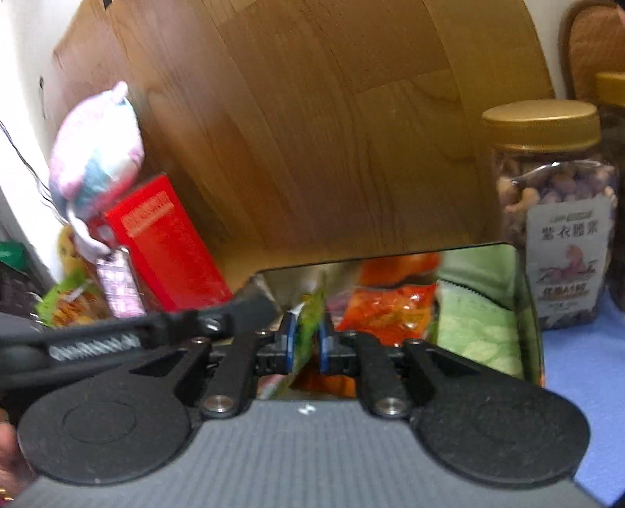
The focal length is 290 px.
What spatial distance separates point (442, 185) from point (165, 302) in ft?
1.044

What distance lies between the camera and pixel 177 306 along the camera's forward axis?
0.318 meters

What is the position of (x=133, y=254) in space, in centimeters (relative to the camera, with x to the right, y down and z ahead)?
(-18.5, 0.4, 27.4)

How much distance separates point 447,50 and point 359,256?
0.762ft

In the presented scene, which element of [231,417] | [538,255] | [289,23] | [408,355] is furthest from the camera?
[289,23]

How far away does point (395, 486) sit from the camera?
0.033 metres

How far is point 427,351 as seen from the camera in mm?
80

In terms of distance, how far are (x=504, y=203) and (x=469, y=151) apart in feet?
0.286

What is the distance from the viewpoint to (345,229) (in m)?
0.313

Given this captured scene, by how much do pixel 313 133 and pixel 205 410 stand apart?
0.252 m

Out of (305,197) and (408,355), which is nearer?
(408,355)

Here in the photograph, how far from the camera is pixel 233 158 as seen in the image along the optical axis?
31.0cm

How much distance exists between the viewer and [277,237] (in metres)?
0.356

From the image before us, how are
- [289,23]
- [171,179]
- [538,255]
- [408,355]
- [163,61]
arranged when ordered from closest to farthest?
[408,355] → [538,255] → [289,23] → [163,61] → [171,179]

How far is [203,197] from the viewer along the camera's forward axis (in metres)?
0.365

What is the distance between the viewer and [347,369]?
0.294ft

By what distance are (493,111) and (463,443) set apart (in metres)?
0.205

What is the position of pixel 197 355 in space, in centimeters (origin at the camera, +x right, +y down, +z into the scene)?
(-3.1, 3.0, 7.6)

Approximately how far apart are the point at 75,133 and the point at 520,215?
0.406 metres

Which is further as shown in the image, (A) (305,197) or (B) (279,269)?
(A) (305,197)

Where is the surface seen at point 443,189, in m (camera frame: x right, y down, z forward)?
(0.128, -0.056, 0.243)

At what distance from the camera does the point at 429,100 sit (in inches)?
7.86

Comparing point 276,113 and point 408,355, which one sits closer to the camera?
point 408,355
